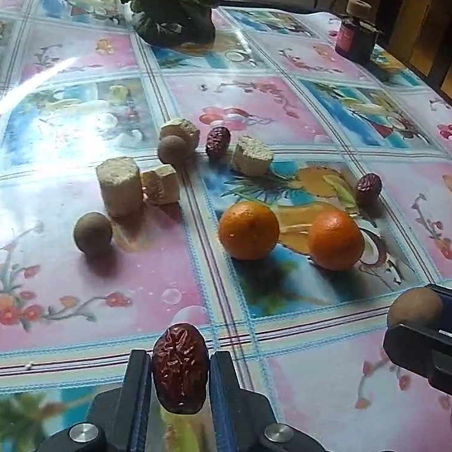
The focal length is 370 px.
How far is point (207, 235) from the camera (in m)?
0.23
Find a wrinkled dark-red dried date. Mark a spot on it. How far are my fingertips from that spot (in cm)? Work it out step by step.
Where the fingertips would meet: pixel (177, 372), depth ≈ 13.1 cm
Wrinkled dark-red dried date: pixel (180, 356), depth ≈ 12.2 cm
Forward = object depth − fingertip depth = 12.2 − 13.1 = -0.9 cm
Right of the fingertips ≈ 0.1 cm
Down from the fingertips ≈ -0.8 cm
Total distance = √(forward² + right² + down²) = √((-0.9)² + 0.1² + (-0.8)²) = 1.2 cm
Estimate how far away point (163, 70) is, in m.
0.35
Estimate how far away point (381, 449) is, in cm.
15.4
